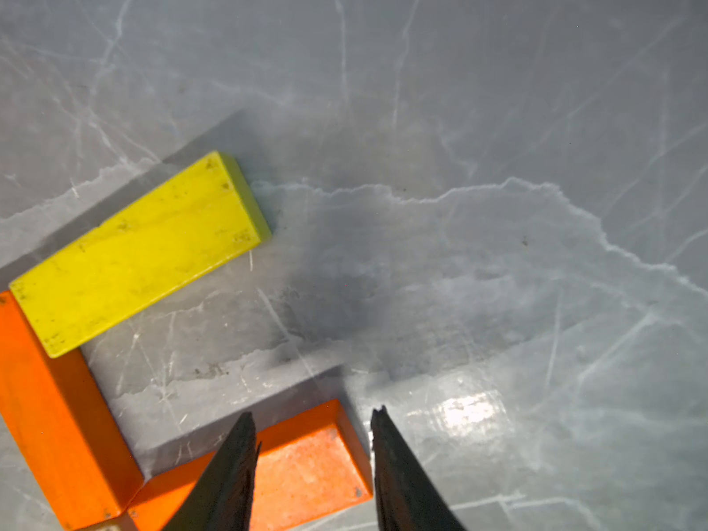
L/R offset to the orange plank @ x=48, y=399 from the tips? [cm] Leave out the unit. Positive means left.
10.1
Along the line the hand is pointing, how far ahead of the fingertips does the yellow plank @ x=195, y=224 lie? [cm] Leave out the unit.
2.6
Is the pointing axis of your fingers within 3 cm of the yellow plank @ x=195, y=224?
No
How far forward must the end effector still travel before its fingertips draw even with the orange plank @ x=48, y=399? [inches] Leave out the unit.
0.6
